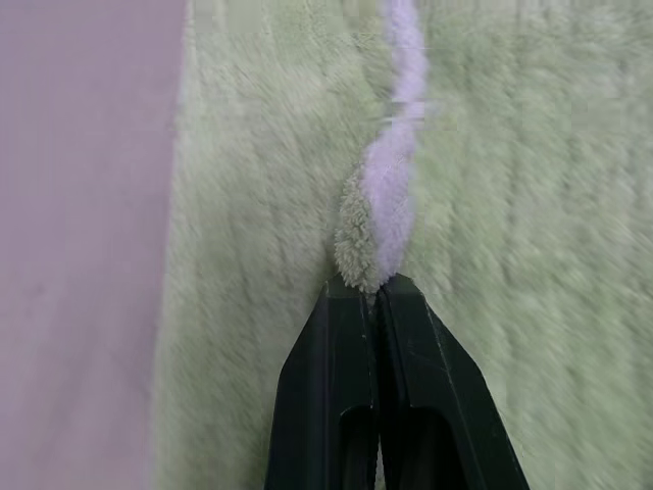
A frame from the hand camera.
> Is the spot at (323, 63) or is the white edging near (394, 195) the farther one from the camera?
The spot at (323, 63)
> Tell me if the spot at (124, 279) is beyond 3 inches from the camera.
Yep
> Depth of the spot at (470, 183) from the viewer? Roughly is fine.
Around 4 inches
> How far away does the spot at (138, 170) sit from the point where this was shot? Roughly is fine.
Around 6 inches
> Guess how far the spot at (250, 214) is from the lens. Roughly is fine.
Around 4 inches
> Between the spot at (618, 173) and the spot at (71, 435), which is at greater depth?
The spot at (71, 435)
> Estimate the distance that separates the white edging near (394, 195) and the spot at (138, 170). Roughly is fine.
Around 4 inches
